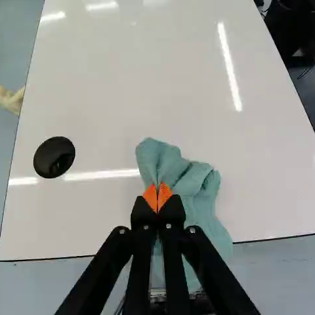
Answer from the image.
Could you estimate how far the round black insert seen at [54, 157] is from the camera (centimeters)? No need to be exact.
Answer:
29 cm.
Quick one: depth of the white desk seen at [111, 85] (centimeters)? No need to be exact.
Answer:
34 cm.
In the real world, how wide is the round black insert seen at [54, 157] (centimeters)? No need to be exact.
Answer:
8 cm.
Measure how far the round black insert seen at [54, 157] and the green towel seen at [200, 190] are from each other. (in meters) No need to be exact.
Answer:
0.27 m.
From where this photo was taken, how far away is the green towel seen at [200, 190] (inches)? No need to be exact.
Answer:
9 in.
